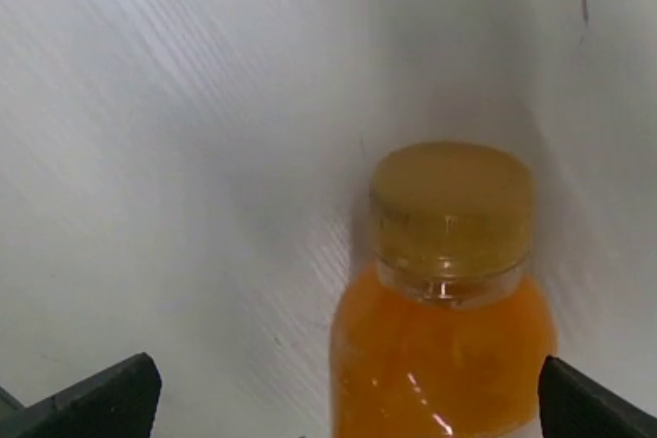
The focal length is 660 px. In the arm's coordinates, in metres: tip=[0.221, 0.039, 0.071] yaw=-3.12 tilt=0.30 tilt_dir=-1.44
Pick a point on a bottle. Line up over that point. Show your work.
Bottle: pixel (443, 337)
Going straight down, the gripper lands at: (351, 301)
Offset right in the picture ≈ 0.023 m
Offset up in the picture ≈ 0.000 m
Picture right, in the arm's axes = (cos(yaw), sin(yaw)) = (cos(-3.12), sin(-3.12)) = (-1.000, -0.022)
Picture up, in the arm's axes = (-sin(yaw), cos(yaw)) = (0.022, -1.000)
Move = offset right * picture right + offset up * picture up = 0.023 * (-1.000, -0.022) + 0.000 * (0.022, -1.000) = (-0.023, -0.001) m
New position = tip + move = (0.221, 0.039) + (-0.023, -0.001) = (0.198, 0.038) m
Distance to move = sqrt((-0.023)^2 + (-0.001)^2) = 0.023 m
Lined up before the move (within 0.02 m)? 0.023 >= 0.02, so no
